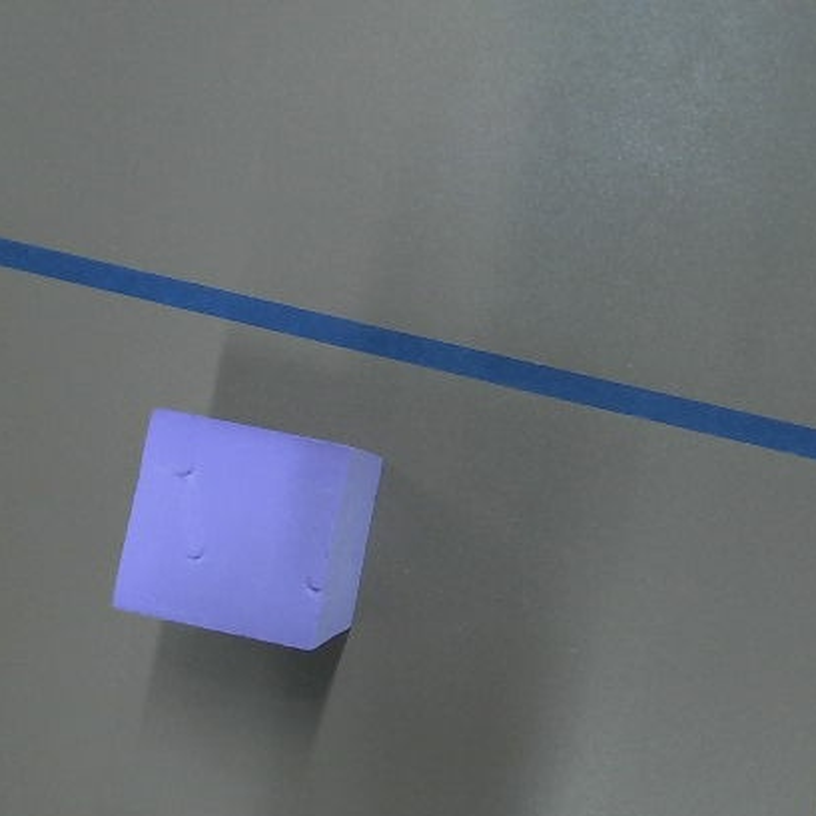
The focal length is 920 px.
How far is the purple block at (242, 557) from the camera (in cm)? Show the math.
Actual size ≈ 5.9 cm
Endpoints: (227, 631), (269, 432)
Size in pixels = √((269 - 227)² + (631 - 432)²) = 203 px
Depth = focal length · actual size / size in pixels = 920 · 5.9 / 203 = 26.7 cm
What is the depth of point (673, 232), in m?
0.318
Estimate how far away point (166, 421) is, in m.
0.271
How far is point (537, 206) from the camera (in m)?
0.323
